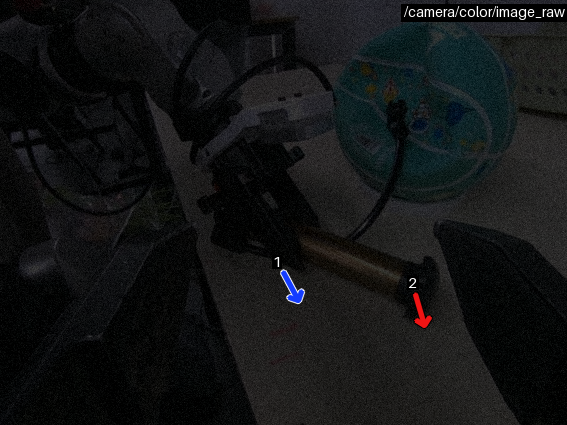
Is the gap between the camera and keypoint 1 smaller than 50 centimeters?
Yes
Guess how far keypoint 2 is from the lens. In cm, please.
The camera is 23.5 centimeters from keypoint 2.
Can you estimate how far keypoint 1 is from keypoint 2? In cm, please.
Around 9.0 centimeters.
